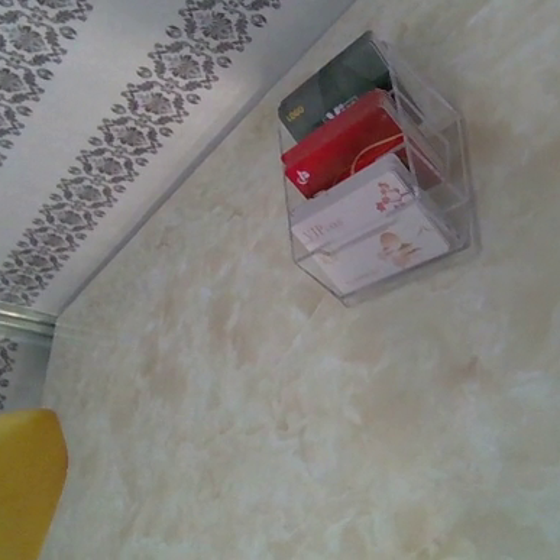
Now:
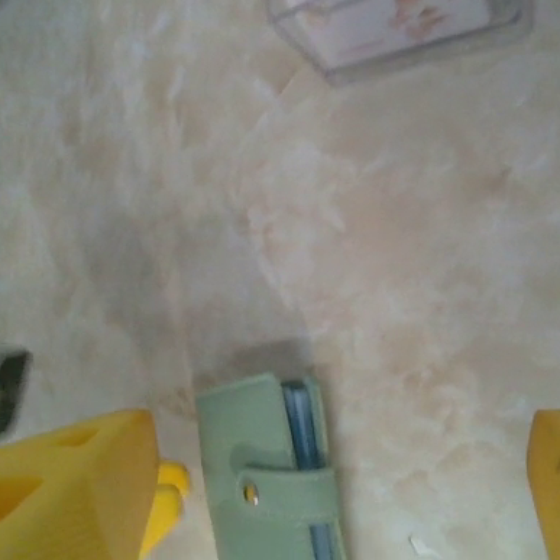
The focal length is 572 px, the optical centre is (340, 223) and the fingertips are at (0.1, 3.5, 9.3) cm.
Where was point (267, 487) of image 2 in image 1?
out of view
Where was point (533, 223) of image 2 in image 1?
[499, 399]
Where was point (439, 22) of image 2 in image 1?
[413, 253]
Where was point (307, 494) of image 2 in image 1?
out of view
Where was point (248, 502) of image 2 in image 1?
out of view
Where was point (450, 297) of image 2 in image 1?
[445, 472]
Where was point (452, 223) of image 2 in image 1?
[440, 407]
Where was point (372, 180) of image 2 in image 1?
[380, 378]
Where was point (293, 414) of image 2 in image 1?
out of view
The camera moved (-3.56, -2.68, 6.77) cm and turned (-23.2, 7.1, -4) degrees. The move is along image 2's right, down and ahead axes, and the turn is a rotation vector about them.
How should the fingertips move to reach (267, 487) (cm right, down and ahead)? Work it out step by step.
Same point in image 1: out of view, so can't triangulate
Depth by eye ≈ 25.7 cm
Right of the camera = (x - centre x) * depth / focal length = (267 - 340) * 25.7 / 572 = -3.3 cm
Down from the camera = (y - centre y) * depth / focal length = (487 - 223) * 25.7 / 572 = 11.9 cm
Offset = (right, down, depth) - fingertips = (-3.3, 11.9, 25.7) - (0.1, 3.5, 9.3) = (-3.4, 8.4, 16.4) cm
Between the fingers? no
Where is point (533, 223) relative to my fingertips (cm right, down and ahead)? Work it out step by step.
Same point in image 1: (499, 399)
Lens distortion: small
With the camera's turn undone = (499, 399) rotated by (23.2, -7.1, 4) degrees = (415, 168)
Disparity in x = 415 - 533 = -118 px
Pixels from centre = 415 - 340 = 75 px
Depth = (focal length * move right - pixels from centre * move ahead) / disparity = (572 * (-3.56) - 75 * 6.77) / (-118) = (-2036.32 - 507.75) / (-118) = -2544.07 / (-118) = 21.6 cm
Right of the camera = (x - centre x) * depth / focal length = (533 - 340) * 21.6 / 572 = 7.3 cm
Down from the camera = (y - centre y) * depth / focal length = (223 - 223) * 21.6 / 572 = 0.0 cm
Offset = (right, down, depth) - fingertips = (7.3, 0.0, 21.6) - (0.1, 3.5, 9.3) = (7.2, -3.5, 12.3) cm
Between the fingers? no
